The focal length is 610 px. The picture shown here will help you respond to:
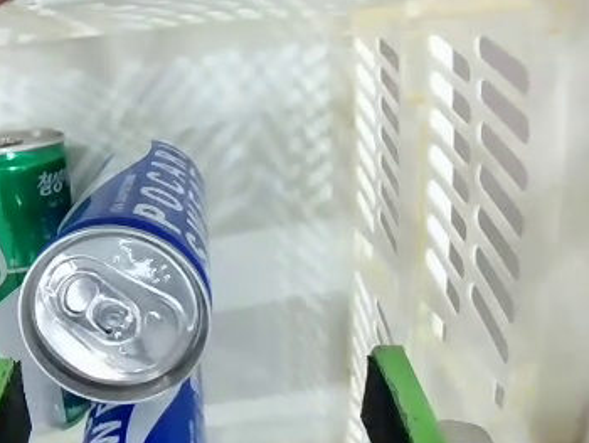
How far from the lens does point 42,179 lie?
22.8 cm

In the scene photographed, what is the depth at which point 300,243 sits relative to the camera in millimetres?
297

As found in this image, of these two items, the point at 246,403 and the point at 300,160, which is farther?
the point at 246,403

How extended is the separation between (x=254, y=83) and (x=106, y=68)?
6.7 centimetres

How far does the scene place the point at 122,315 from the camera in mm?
161

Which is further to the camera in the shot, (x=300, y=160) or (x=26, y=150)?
(x=300, y=160)

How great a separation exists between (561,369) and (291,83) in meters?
0.188

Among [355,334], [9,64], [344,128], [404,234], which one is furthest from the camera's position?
[355,334]

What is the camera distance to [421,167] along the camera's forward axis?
0.661 feet

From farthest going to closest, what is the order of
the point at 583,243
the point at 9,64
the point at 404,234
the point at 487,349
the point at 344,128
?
the point at 344,128
the point at 9,64
the point at 404,234
the point at 487,349
the point at 583,243

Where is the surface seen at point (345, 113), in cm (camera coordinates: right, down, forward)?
(2.5, -5.0, 28.3)

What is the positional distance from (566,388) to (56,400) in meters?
0.216

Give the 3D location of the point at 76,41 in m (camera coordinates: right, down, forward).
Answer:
(-0.096, -0.081, 0.251)

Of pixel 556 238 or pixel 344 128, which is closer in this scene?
pixel 556 238

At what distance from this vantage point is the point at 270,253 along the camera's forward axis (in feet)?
0.971

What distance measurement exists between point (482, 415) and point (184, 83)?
0.610 ft

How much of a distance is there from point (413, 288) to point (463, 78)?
8.3cm

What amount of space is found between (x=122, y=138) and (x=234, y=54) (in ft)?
0.209

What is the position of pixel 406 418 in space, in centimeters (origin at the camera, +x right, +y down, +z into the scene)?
(2.2, 3.8, 11.3)

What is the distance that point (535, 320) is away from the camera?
0.134 metres

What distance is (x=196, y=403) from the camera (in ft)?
0.804

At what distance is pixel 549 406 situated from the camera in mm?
129

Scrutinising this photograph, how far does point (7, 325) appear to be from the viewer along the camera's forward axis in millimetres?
235
